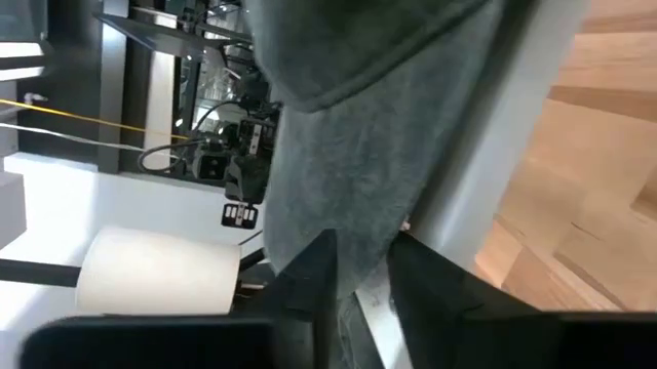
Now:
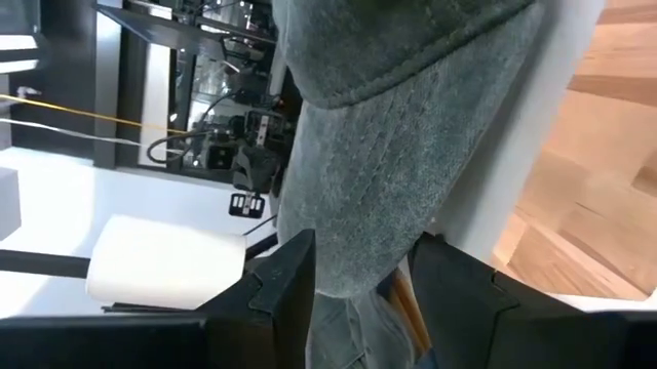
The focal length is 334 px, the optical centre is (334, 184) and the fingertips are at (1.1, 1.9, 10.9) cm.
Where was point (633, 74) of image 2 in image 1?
[631, 87]
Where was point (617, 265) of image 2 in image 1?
[616, 295]
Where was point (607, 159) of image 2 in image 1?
[604, 178]
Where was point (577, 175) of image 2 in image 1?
[571, 194]
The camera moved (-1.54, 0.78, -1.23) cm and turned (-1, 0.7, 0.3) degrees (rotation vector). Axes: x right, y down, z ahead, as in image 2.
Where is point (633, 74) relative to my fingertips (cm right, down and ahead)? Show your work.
Match in image 1: (631, 87)
Lens distortion: small
Corrected for the turn = (631, 87) rotated by (1, -0.7, -0.3) degrees = (625, 80)
Shift in x = 625 - 633 = -8 px, too small to triangulate
Estimated depth ≈ 19.9 cm
Right of the camera ≈ 18.0 cm
Down from the camera ≈ -6.7 cm
Offset = (right, down, depth) - fingertips = (18.0, -6.7, 19.9) - (1.1, 1.9, 10.9) = (16.9, -8.6, 9.0) cm
Between the fingers? no
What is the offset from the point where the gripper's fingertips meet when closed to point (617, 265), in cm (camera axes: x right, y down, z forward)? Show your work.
Match in image 1: (616, 295)
Lens distortion: small
Corrected for the turn = (616, 295) rotated by (1, -0.7, -0.3) degrees = (608, 286)
Shift in y = 286 - 265 = 21 px
Pixels from centre = 286 - 184 = 102 px
Depth = (focal length · move down - pixels from centre · move ahead) / shift = (334 · 0.78 - 102 · (-1.23)) / 21 = (260.52 - (-125.46)) / 21 = 385.98 / 21 = 18.4 cm
Right of the camera ≈ 15.8 cm
Down from the camera ≈ 4.6 cm
Offset = (right, down, depth) - fingertips = (15.8, 4.6, 18.4) - (1.1, 1.9, 10.9) = (14.7, 2.7, 7.5) cm
Between the fingers? no
